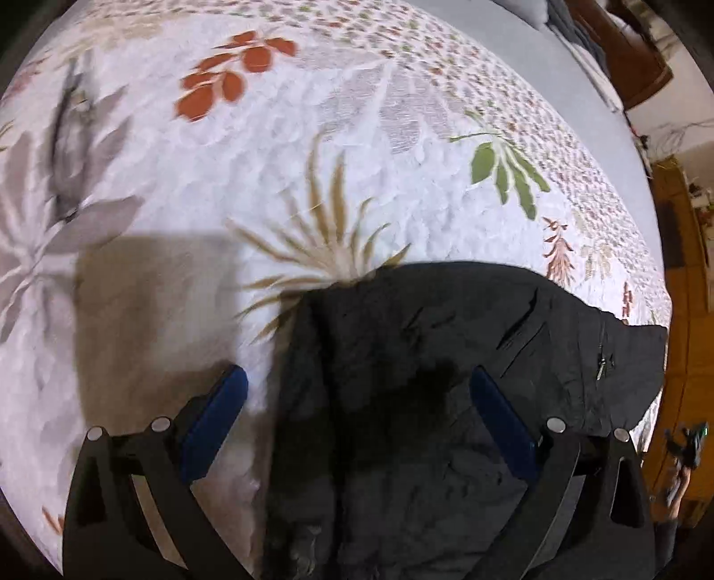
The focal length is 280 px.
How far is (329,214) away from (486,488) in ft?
0.662

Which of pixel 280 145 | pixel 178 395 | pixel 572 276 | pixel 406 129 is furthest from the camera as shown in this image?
pixel 572 276

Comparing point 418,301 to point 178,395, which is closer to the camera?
point 178,395

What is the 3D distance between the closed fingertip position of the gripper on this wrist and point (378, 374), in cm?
1.2

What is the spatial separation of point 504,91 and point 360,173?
0.262 m

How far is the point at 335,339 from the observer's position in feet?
0.425

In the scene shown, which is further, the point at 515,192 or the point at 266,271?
the point at 515,192

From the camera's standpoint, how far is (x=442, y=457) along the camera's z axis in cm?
13.1

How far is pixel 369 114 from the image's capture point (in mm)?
152

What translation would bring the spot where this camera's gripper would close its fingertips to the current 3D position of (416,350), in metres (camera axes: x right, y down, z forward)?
(0.031, -0.004, 0.012)

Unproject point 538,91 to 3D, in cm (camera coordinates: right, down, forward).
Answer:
(28.3, -31.8, 26.9)

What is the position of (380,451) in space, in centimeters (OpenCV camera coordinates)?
(1.1, 8.1, 12.4)

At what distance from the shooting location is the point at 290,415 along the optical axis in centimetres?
11.8

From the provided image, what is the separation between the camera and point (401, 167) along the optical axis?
157 mm

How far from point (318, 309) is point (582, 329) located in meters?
0.243

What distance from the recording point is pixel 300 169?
0.432 feet

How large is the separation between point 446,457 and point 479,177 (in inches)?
7.79

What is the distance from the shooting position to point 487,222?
0.603 feet

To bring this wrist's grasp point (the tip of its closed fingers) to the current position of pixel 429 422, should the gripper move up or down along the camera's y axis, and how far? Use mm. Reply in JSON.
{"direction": "down", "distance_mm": 35}

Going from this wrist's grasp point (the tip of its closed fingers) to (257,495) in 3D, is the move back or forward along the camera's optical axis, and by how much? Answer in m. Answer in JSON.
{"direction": "back", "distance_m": 0.025}

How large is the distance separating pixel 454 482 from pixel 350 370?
0.101 meters

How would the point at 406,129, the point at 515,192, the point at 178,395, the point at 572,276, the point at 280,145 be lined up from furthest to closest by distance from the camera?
the point at 572,276
the point at 515,192
the point at 406,129
the point at 280,145
the point at 178,395

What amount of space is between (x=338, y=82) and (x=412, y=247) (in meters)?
0.125

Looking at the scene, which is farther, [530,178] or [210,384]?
[530,178]

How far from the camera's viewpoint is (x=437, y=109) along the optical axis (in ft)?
0.584

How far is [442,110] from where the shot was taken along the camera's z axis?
0.590ft

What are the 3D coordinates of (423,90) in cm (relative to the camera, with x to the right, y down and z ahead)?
(5.4, -16.7, 17.5)
